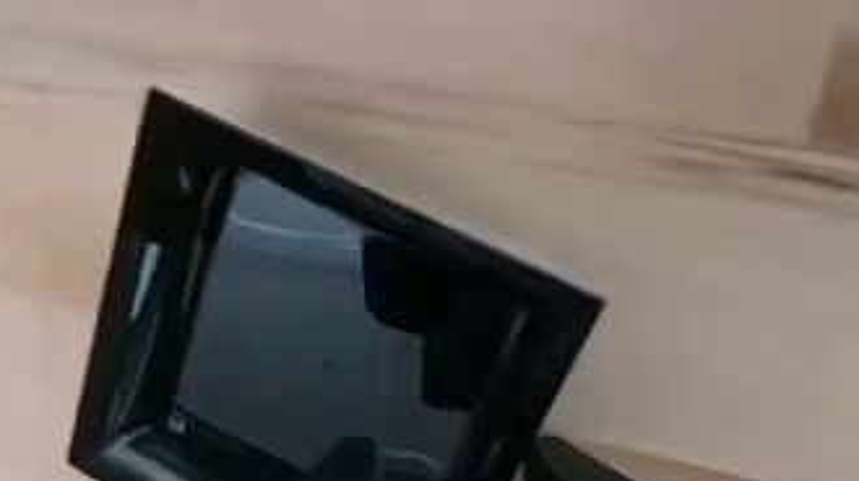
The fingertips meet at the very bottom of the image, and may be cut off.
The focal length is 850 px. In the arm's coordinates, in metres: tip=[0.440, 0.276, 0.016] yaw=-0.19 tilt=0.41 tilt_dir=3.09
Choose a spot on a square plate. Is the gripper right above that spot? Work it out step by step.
Square plate: pixel (326, 396)
Where the gripper would land: (462, 464)
Offset right in the image ≈ -0.019 m
Offset up in the image ≈ 0.005 m
Image right, in the arm's axes = (cos(yaw), sin(yaw)) = (cos(-0.19), sin(-0.19)) = (0.982, -0.189)
Image up, in the arm's axes = (-sin(yaw), cos(yaw)) = (0.189, 0.982)
Move = offset right × image right + offset up × image up = -0.019 × (0.982, -0.189) + 0.005 × (0.189, 0.982) = (-0.018, 0.009) m
Goal = tip + move = (0.440, 0.276) + (-0.018, 0.009) = (0.422, 0.285) m
Length of the move = √((-0.018)² + 0.009²) = 0.02012 m
Lined up (within 0.02 m)? 0.02012 ≥ 0.02, so no
